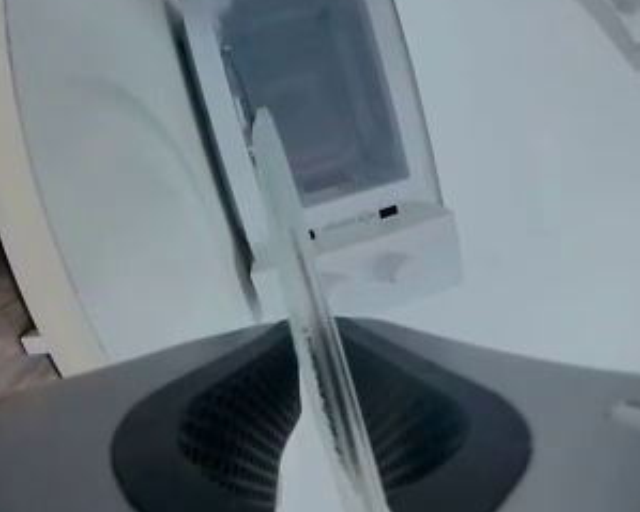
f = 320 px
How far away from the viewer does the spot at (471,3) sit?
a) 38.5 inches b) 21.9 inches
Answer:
b)
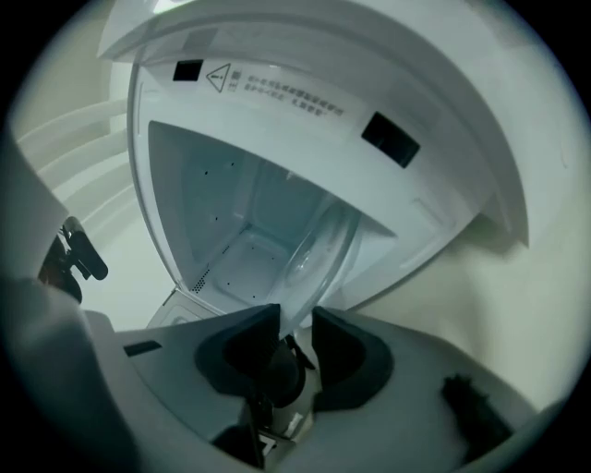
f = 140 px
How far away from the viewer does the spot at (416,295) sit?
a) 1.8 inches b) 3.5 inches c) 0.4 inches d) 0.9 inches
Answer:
b)
